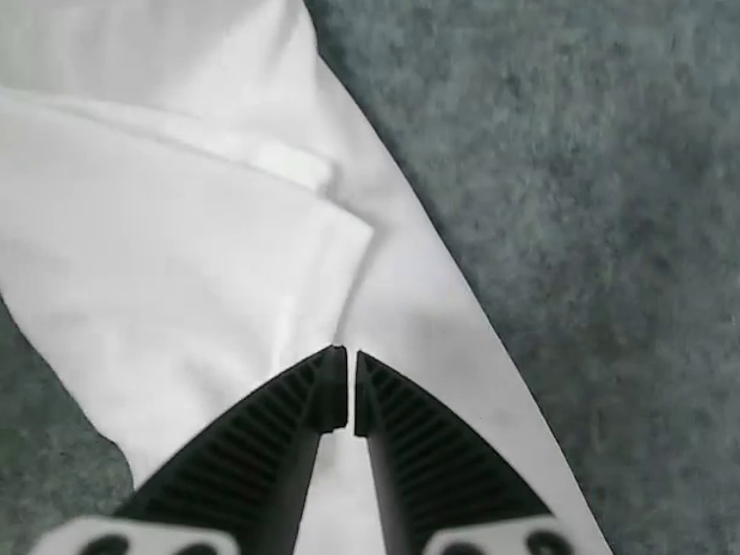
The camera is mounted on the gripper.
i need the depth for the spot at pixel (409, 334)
17.0 centimeters
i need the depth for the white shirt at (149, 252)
16.7 centimeters
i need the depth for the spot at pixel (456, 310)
17.5 centimeters
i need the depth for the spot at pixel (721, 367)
19.2 centimeters
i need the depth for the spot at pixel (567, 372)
18.8 centimeters
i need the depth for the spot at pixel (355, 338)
16.8 centimeters
